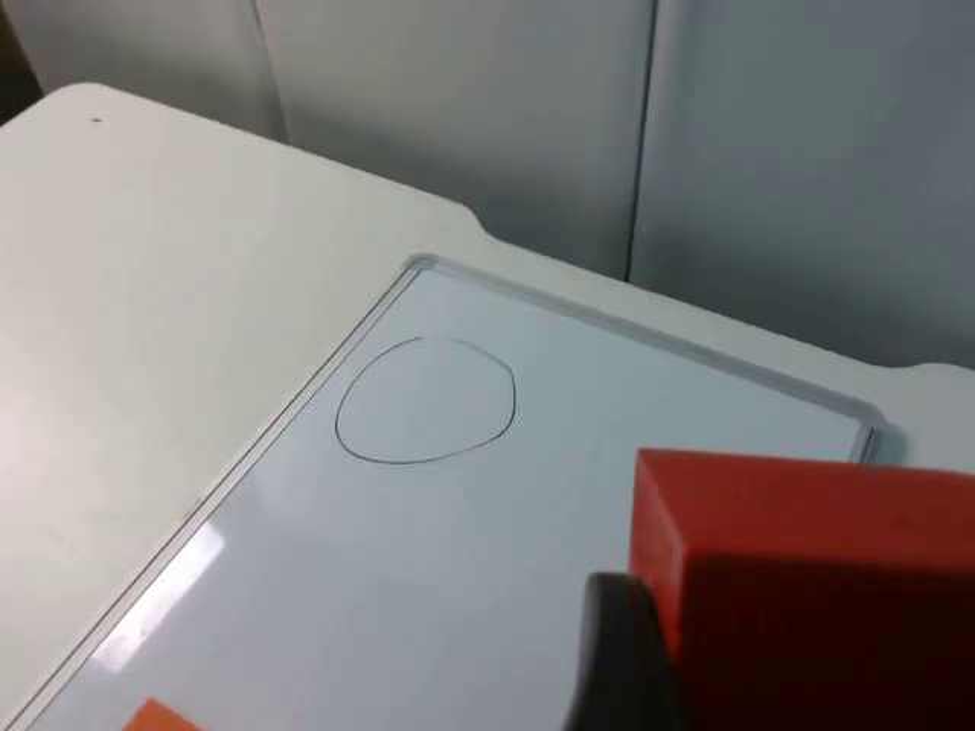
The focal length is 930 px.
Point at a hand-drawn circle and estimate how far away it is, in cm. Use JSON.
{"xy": [431, 399], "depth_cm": 68.8}
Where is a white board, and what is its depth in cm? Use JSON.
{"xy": [393, 564], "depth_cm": 59.8}
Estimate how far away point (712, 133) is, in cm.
71.3
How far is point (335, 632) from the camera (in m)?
0.57
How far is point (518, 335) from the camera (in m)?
0.73
